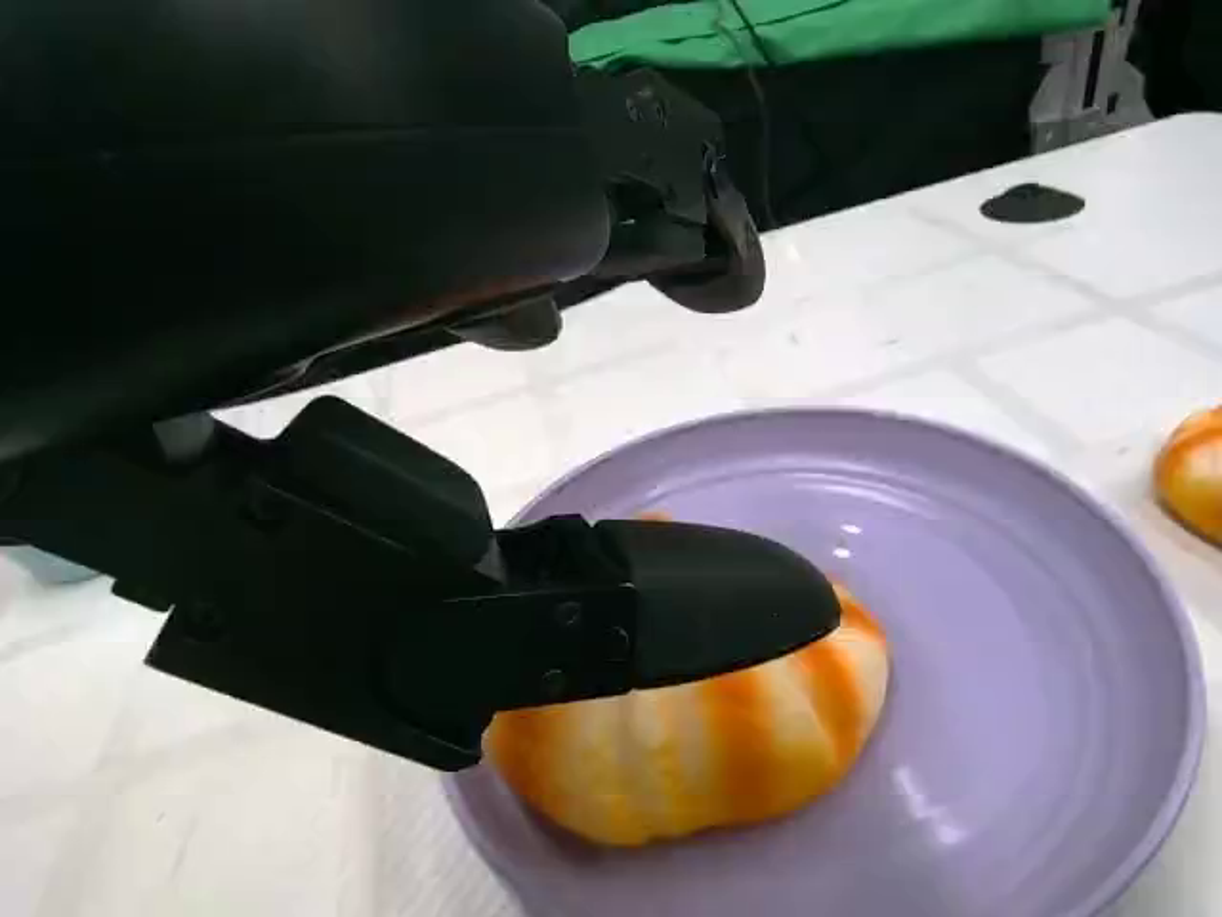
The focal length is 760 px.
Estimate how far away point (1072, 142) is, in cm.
76.3
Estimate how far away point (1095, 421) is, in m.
0.294
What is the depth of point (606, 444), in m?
0.346
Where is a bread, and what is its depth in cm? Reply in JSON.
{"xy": [707, 734], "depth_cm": 17.3}
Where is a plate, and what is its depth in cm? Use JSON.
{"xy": [1032, 633], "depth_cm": 21.3}
